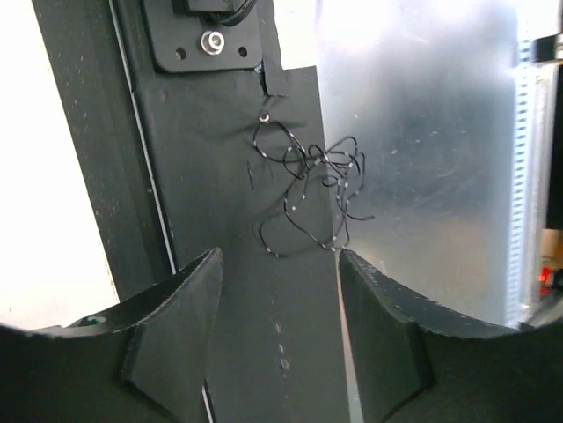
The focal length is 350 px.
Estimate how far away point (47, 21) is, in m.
0.16
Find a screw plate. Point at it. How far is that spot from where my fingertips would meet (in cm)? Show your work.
Where the fingertips would meet: at (279, 256), depth ≈ 14.9 cm
Screw plate: at (198, 58), depth ≈ 19.8 cm
Ahead = object depth - fingertip depth = 19.8 - 14.9 = 4.9 cm
Right of the fingertips ≈ -4.8 cm
Down from the fingertips ≈ -10.8 cm
Distance = sqrt(ahead^2 + right^2 + down^2) = sqrt(4.9^2 + (-4.8)^2 + (-10.8)^2) = 12.8 cm
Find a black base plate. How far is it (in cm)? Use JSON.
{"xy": [221, 212], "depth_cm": 22.6}
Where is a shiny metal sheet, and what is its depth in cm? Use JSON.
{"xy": [422, 159], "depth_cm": 33.7}
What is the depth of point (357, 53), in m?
0.27
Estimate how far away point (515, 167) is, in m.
0.45
